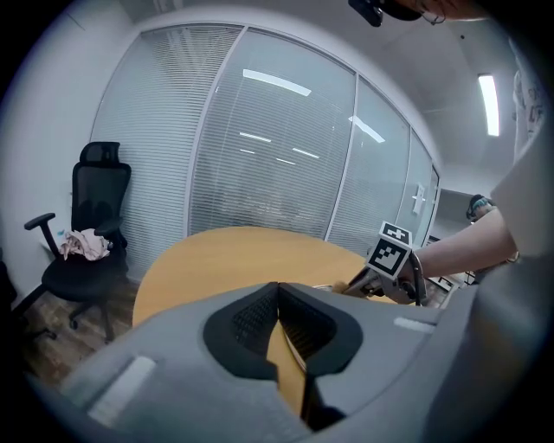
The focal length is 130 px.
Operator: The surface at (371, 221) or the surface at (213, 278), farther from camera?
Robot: surface at (371, 221)
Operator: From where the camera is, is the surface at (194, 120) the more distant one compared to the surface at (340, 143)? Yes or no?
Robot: no
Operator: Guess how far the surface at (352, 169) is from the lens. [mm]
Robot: 975
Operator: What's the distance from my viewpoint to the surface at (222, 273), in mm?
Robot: 341
